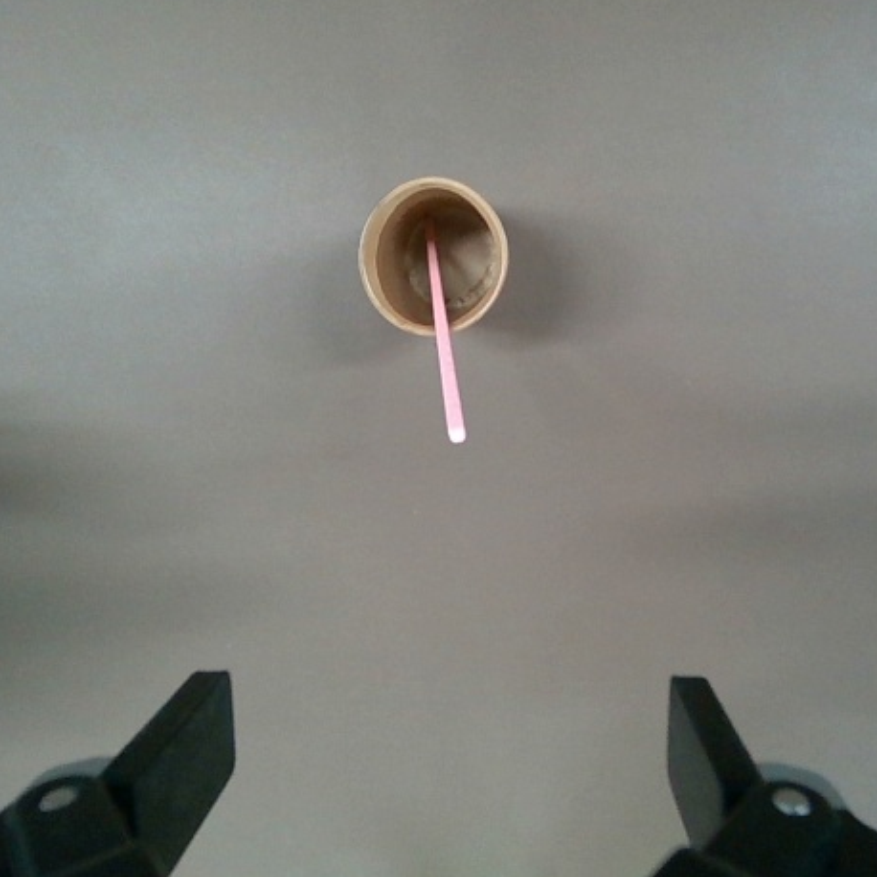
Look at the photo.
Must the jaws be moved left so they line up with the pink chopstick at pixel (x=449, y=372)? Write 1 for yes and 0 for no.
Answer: 1
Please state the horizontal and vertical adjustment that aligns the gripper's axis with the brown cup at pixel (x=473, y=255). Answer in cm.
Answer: 0.8 centimeters left, 13.3 centimeters up.
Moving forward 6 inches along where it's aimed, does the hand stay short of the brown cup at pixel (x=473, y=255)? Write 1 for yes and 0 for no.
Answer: 1
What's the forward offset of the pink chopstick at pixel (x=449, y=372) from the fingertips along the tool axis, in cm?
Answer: 21.2 centimeters.
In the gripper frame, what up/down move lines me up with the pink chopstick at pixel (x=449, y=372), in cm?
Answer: 6.0 centimeters up.
